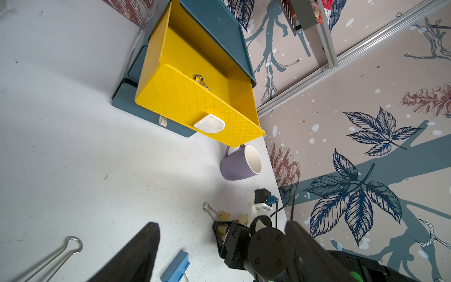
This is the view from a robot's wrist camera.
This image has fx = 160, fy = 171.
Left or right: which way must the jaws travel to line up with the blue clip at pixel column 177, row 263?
left
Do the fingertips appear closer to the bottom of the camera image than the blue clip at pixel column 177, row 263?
no
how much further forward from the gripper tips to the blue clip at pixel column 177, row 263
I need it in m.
0.091 m
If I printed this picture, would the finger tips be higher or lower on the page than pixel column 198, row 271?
higher
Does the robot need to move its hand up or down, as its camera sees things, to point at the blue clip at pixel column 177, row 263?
down
